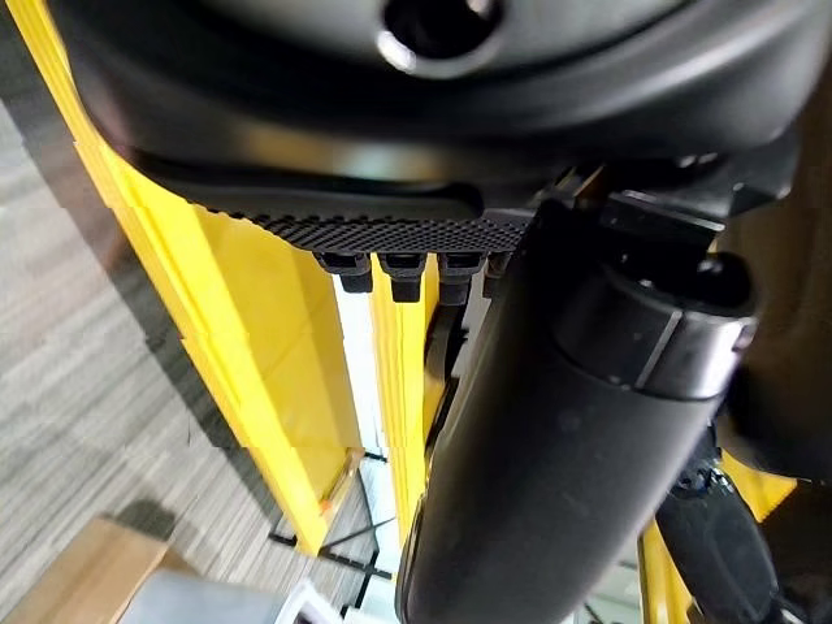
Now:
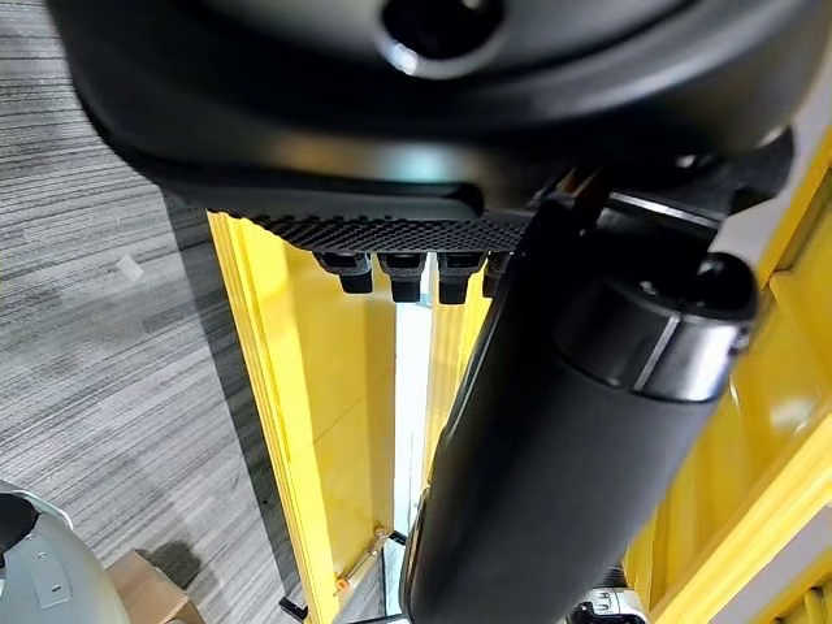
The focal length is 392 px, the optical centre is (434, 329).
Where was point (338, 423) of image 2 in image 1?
[285, 355]
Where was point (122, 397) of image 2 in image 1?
[30, 362]
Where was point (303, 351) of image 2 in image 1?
[227, 282]
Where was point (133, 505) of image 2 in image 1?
[80, 473]
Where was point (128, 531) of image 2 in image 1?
[84, 497]
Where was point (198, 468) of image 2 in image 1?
[143, 426]
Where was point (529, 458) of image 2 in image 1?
on the gripper
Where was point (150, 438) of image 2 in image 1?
[77, 403]
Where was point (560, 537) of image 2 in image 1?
on the gripper
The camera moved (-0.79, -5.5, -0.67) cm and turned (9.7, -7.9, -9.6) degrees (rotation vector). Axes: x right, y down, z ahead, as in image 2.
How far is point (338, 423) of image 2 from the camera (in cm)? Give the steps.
Match in image 1: (285, 355)
Lens distortion: small
Corrected for the turn = (285, 355) rotated by (-9.7, 7.9, 9.6) degrees = (334, 400)
Shift in y = 400 - 423 = -23 px
Pixels from centre = 400 - 329 = 71 px
Depth = (focal length * move down - pixels from centre * move ahead) / shift = (392 * (-5.5) - 71 * (-0.67)) / (-23) = (-2156 - (-47.57)) / (-23) = -2108.43 / (-23) = 91.7 cm
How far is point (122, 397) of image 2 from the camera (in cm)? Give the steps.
Match in image 1: (30, 362)
Lens distortion: small
Corrected for the turn = (30, 362) rotated by (-9.7, 7.9, 9.6) degrees = (119, 365)
Shift in y = 365 - 397 = -32 px
Pixels from centre = 365 - 329 = 36 px
Depth = (focal length * move down - pixels from centre * move ahead) / shift = (392 * (-5.5) - 36 * (-0.67)) / (-32) = (-2156 - (-24.12)) / (-32) = -2131.88 / (-32) = 66.6 cm
